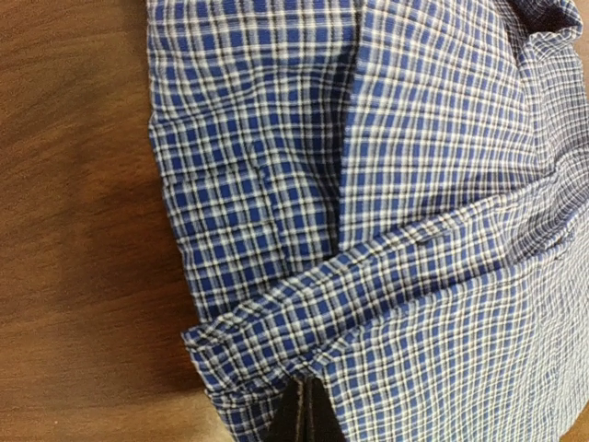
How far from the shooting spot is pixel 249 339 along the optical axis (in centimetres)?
9.5

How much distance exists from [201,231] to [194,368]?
0.054 m

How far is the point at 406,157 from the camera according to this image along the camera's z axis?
96 mm

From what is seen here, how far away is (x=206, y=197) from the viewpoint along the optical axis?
0.095m

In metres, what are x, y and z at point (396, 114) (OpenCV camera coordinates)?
(0.028, -0.035, 0.086)

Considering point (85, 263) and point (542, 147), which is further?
point (542, 147)

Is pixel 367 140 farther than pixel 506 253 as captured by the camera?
No

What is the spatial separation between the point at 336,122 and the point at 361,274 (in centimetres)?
5.1

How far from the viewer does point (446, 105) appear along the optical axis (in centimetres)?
9.3

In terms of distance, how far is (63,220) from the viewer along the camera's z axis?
0.297 ft

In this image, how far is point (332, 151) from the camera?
101 millimetres

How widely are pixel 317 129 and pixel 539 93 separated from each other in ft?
0.417

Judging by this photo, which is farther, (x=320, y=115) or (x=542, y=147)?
(x=542, y=147)

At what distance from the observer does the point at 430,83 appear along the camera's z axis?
86mm

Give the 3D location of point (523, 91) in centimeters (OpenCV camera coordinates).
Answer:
(9.7, -6.1, 10.3)

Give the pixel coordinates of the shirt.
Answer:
(414, 184)

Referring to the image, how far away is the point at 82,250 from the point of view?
0.305 ft

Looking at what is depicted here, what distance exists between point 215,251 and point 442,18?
0.339 feet
